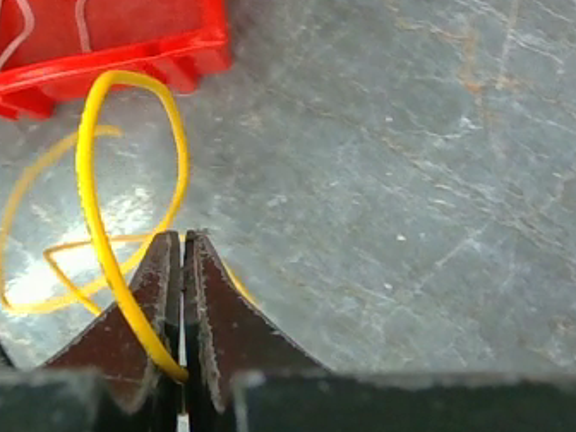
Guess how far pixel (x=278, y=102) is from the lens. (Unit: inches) It's roughly 14.6in from the lens.
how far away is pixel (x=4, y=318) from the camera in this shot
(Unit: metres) About 0.378m from the camera.
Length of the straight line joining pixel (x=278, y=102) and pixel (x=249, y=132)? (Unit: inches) They're about 0.9in apart.
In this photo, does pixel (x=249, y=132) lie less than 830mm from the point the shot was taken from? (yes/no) yes
